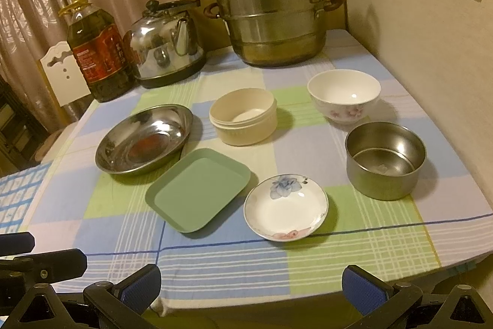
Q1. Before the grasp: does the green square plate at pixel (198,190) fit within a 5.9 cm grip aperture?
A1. no

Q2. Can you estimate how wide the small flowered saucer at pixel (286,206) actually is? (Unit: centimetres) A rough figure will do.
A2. 10 cm

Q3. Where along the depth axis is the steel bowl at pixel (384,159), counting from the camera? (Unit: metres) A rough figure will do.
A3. 0.38 m

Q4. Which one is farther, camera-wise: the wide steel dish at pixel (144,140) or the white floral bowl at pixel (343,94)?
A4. the wide steel dish

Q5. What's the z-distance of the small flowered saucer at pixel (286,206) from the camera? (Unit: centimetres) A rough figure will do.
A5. 36 cm

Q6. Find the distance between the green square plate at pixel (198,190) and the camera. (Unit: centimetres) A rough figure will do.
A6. 42 cm

